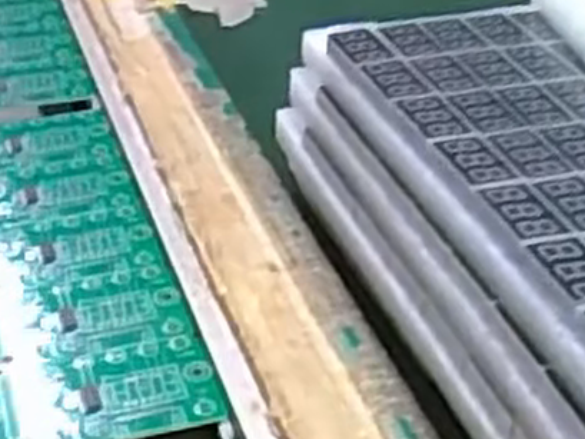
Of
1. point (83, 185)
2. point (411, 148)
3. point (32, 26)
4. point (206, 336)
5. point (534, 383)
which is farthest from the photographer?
point (32, 26)

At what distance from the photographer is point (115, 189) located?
0.417 meters

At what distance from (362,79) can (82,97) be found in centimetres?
17.1

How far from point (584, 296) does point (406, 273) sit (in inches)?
2.61

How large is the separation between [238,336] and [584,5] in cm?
15.1

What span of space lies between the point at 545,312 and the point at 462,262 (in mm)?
36

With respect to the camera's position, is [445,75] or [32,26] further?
[32,26]

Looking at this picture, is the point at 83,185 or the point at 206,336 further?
the point at 83,185

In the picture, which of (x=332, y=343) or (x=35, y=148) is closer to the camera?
(x=332, y=343)

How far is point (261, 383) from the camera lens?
0.322 m

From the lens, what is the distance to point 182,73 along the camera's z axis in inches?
18.55

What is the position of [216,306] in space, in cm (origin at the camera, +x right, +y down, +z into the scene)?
(-2.4, 2.7, 35.0)

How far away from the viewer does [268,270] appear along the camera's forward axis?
1.179 ft

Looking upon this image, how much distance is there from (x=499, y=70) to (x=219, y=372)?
0.404 ft

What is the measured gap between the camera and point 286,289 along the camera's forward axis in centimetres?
35.2

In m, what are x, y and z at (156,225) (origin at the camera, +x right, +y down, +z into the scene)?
(-0.048, 0.002, 0.393)

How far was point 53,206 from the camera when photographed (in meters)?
0.406

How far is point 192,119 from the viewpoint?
437 mm

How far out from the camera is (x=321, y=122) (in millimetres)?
366

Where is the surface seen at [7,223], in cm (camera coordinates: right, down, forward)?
(-10.1, 0.1, 39.6)

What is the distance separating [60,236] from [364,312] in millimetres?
114

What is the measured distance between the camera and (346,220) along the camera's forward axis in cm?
34.4

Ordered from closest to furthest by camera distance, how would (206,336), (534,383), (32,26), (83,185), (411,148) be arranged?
(534,383), (411,148), (206,336), (83,185), (32,26)
